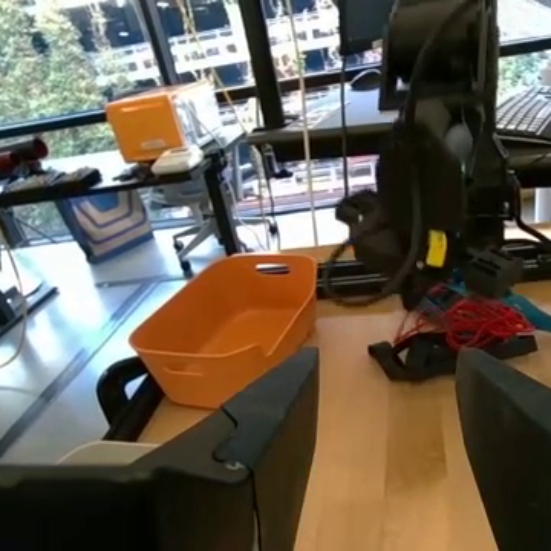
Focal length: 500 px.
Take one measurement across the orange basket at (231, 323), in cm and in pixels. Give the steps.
Actual size ≈ 21.7 cm
Opposite edges: (155, 377), (315, 265)
Size in pixels = √((315 − 155)² + (377 − 265)²) = 195 px
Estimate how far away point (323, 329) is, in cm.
58.3
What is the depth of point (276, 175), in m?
1.087
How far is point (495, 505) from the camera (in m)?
0.085
